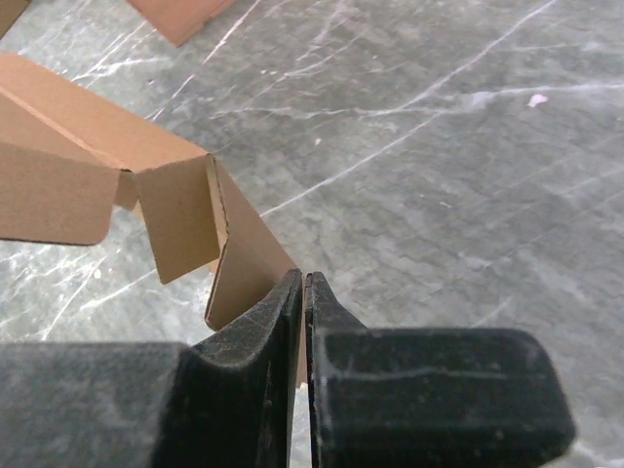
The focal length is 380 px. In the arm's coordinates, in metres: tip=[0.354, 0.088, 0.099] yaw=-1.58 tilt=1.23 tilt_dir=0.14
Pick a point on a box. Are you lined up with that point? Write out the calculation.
Box: pixel (150, 179)
Going straight down, the gripper lands at: (375, 303)
Offset right in the picture: about -0.046 m
Offset up in the picture: about 0.032 m
Picture right, in the arm's axes = (cos(yaw), sin(yaw)) = (cos(-1.58), sin(-1.58)) = (-0.009, -1.000)
Picture up, in the arm's axes = (-sin(yaw), cos(yaw)) = (1.000, -0.009)
Move = offset right * picture right + offset up * picture up = -0.046 * (-0.009, -1.000) + 0.032 * (1.000, -0.009) = (0.032, 0.046) m
Target = tip + move = (0.354, 0.088) + (0.032, 0.046) = (0.386, 0.134) m
Length of the move = sqrt(0.032^2 + 0.046^2) = 0.056 m
Lined up (within 0.02 m)? 0.056 >= 0.02, so no
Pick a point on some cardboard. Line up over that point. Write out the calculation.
Cardboard: pixel (176, 19)
Going straight down, the gripper lands at: (375, 303)
Offset right in the picture: about -0.173 m
Offset up in the picture: about 0.272 m
Picture right, in the arm's axes = (cos(yaw), sin(yaw)) = (cos(-1.58), sin(-1.58)) = (-0.009, -1.000)
Picture up, in the arm's axes = (-sin(yaw), cos(yaw)) = (1.000, -0.009)
Move = offset right * picture right + offset up * picture up = -0.173 * (-0.009, -1.000) + 0.272 * (1.000, -0.009) = (0.274, 0.171) m
Target = tip + move = (0.354, 0.088) + (0.274, 0.171) = (0.628, 0.259) m
Length of the move = sqrt(0.274^2 + 0.171^2) = 0.323 m
Lined up before moving (within 0.02 m)? 0.323 >= 0.02, so no
